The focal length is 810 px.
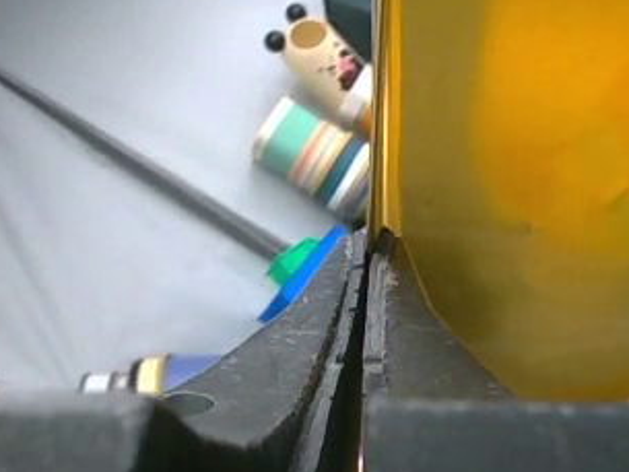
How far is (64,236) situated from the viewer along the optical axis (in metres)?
2.56

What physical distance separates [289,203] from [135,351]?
0.63 m

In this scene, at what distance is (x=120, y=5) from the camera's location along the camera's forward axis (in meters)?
2.77

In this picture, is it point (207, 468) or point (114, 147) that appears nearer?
point (207, 468)

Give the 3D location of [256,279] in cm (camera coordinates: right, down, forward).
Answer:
(-17.1, 12.7, 253.5)

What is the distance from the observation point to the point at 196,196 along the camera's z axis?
2576 mm

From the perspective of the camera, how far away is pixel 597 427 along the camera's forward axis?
0.03m

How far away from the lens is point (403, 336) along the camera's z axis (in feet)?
0.31

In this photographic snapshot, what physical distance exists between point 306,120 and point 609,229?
2.42 metres

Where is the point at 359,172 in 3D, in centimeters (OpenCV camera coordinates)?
(14.2, -19.9, 250.0)

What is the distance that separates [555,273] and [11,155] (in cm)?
265.8

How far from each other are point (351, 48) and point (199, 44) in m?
0.52

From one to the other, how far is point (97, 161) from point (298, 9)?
32.12 inches

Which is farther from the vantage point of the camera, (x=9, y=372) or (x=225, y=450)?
(x=9, y=372)

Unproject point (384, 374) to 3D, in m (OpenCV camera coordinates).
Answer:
(0.007, 0.014, 0.085)

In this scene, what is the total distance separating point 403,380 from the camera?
8.2cm

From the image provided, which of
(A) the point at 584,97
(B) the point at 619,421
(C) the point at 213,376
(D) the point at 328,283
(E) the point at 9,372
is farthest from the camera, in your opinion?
(E) the point at 9,372

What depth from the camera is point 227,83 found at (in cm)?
270.8

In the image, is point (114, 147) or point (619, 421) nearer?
point (619, 421)

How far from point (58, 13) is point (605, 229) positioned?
2.84 m

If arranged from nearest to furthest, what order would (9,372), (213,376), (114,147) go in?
(213,376) → (9,372) → (114,147)

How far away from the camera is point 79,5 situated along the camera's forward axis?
276.6 cm

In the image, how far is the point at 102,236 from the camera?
8.394ft
